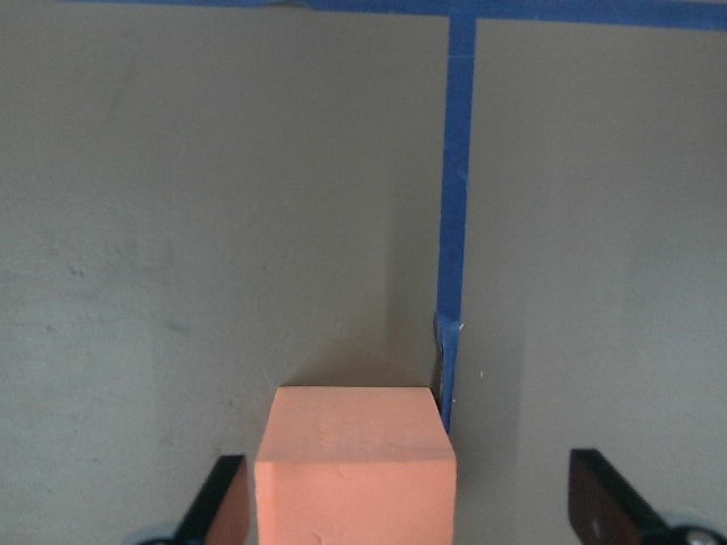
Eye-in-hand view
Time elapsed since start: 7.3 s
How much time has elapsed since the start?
7.3 s
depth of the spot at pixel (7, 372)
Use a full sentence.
The depth at the spot at pixel (7, 372) is 20.6 centimeters.
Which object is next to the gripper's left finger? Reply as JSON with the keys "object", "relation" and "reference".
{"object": "orange block", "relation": "next to", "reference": "left gripper finger"}
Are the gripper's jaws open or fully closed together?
Open
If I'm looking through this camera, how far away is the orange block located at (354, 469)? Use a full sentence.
The camera is separated from the orange block located at (354, 469) by 15.3 centimeters.
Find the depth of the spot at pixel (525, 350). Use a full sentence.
Along the camera's viewing axis, the spot at pixel (525, 350) is 21.2 centimeters out.
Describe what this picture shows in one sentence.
A robot gripper's dark fingers are at the bottom of the view, with an orange block near the left one, on a grey surface marked with strips of blue tape.
